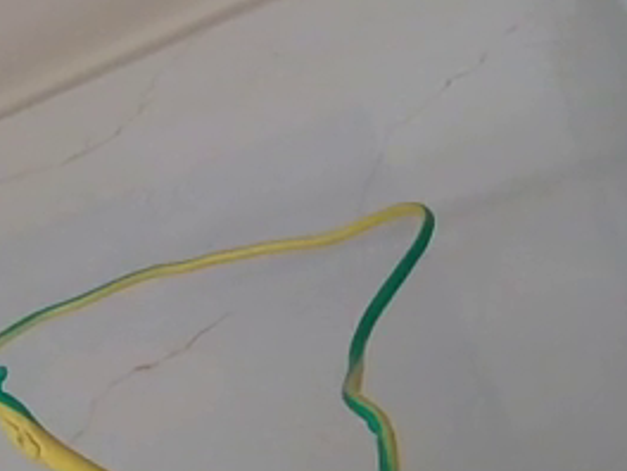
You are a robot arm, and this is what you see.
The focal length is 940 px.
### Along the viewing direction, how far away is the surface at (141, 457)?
Approximately 14 in.

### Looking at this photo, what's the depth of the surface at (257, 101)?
Approximately 19 in.

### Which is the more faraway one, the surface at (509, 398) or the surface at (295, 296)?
The surface at (295, 296).

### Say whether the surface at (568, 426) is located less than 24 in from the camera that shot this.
Yes.

